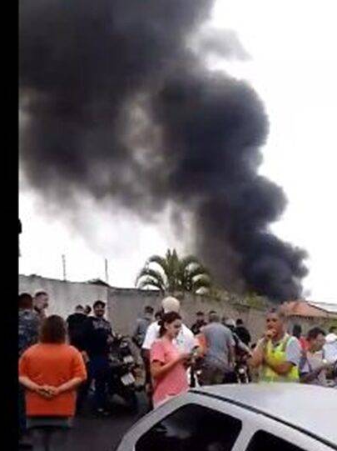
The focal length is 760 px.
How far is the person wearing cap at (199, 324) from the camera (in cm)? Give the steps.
Opposite edges: (203, 312), (194, 334)
True span across the line of sight ≈ 22.3 cm
Span in pixels = √((203 − 194)² + (334 − 312)²) = 24 px
Depth = focal length × true span ÷ span in pixels = 760 × 22.3 ÷ 24 = 706.2 cm
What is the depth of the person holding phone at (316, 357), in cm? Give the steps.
Opposite edges: (320, 328), (313, 384)
True span across the line of sight ≈ 35.3 cm
Span in pixels = √((320 − 313)² + (384 − 328)²) = 56 px
Depth = focal length × true span ÷ span in pixels = 760 × 35.3 ÷ 56 = 479.1 cm
